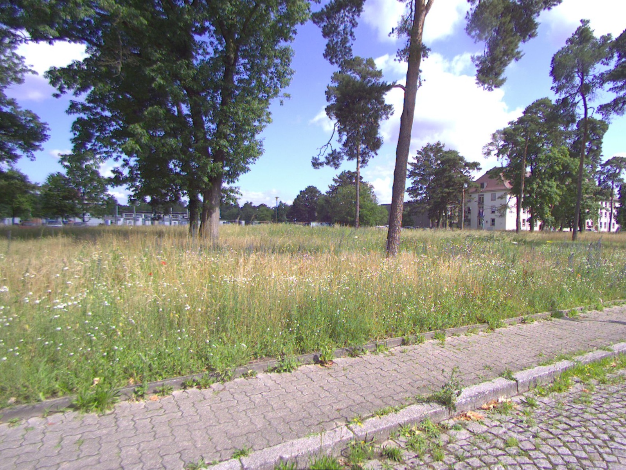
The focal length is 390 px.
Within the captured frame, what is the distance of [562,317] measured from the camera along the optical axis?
6049mm

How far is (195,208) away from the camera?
29.8m

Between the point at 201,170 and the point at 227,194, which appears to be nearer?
the point at 201,170

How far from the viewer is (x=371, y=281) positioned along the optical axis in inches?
228

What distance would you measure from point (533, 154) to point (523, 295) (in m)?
62.9

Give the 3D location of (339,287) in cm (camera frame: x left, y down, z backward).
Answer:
(-38, 74, -561)

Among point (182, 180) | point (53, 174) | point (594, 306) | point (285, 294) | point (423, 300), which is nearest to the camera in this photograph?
point (285, 294)

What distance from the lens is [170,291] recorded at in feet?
14.3

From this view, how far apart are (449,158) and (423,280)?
59.5m

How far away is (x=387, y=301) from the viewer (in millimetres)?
5642

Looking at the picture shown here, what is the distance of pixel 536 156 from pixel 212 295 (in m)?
67.9

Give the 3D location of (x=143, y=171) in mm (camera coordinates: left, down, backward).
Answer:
(11631, -4194, -26924)

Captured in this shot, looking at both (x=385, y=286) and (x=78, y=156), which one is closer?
(x=385, y=286)

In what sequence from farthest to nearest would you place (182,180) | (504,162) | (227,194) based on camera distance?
(504,162)
(227,194)
(182,180)

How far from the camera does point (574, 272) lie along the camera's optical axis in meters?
7.76

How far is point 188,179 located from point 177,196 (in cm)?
143

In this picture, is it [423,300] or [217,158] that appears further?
[217,158]

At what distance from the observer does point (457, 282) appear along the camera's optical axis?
6.43 meters

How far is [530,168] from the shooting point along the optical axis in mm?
63155

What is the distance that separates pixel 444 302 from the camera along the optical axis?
5.63 metres

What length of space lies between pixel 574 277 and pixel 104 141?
23990mm

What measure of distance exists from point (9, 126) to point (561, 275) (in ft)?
121

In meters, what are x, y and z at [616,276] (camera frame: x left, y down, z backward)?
(-6.65, 0.88, -8.24)
